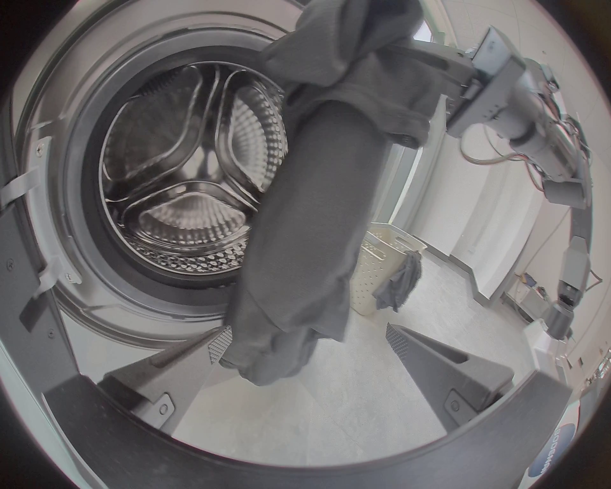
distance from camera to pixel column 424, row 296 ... 105.4cm.
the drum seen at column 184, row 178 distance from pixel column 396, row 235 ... 93.3cm.
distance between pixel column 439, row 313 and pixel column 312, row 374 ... 100.8cm.
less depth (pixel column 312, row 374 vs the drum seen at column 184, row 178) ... The drum seen at column 184, row 178.
